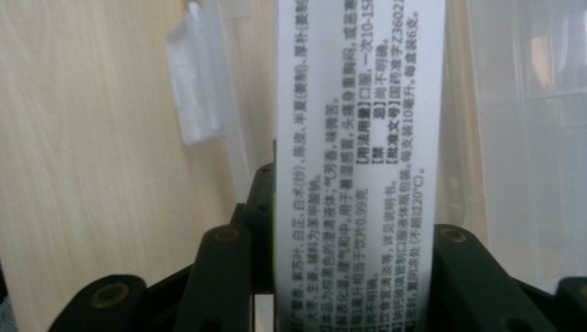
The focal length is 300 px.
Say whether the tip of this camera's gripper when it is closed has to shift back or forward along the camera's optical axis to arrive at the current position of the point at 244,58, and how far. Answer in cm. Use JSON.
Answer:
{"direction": "forward", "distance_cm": 13.2}

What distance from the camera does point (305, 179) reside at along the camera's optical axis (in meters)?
0.062

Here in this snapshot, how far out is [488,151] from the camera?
0.274 m

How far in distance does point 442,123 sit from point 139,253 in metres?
0.288

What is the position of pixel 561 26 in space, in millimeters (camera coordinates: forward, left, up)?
(265, -237, 123)

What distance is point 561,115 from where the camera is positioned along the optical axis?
0.276 metres

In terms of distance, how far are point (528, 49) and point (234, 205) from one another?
0.293 meters

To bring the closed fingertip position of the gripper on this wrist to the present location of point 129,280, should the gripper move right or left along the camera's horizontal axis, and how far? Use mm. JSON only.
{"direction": "left", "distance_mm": 43}

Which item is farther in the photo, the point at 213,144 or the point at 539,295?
the point at 213,144

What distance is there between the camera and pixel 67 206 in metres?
0.246

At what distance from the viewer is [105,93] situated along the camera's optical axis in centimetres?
23.9

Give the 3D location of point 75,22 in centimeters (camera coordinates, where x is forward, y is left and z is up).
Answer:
(23.1, 16.8, 11.1)

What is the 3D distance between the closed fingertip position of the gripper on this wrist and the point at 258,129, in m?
0.150

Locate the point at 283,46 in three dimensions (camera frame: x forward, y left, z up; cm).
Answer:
(5.8, 0.2, 2.3)

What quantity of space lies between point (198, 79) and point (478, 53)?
9.48 inches

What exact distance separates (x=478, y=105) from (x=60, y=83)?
0.350 m

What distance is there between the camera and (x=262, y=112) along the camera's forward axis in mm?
251

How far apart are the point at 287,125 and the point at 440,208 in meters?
0.261

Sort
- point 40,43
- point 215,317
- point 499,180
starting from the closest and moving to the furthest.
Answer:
point 215,317 < point 40,43 < point 499,180

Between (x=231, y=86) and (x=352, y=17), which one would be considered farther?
(x=231, y=86)

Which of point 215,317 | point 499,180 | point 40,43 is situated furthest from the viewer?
point 499,180

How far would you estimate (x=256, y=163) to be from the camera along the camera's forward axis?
0.841ft

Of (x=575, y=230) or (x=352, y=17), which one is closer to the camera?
(x=352, y=17)

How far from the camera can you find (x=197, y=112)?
247 millimetres

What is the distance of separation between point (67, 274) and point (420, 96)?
1.016 ft

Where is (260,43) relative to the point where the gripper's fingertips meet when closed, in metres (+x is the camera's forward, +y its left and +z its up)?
(0.132, 0.035, 0.106)

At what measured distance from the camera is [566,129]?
27.8 centimetres
